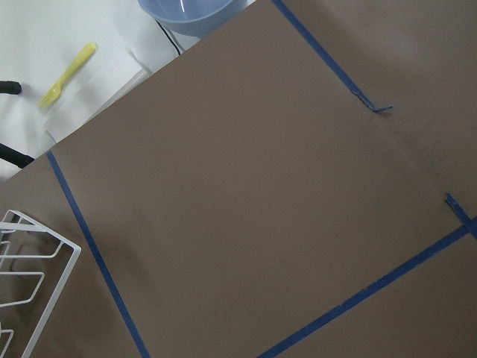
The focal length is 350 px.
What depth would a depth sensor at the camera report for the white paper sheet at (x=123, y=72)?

25.0 inches

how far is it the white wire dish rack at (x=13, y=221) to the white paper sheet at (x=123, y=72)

12.3 inches

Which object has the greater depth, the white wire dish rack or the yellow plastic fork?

the yellow plastic fork

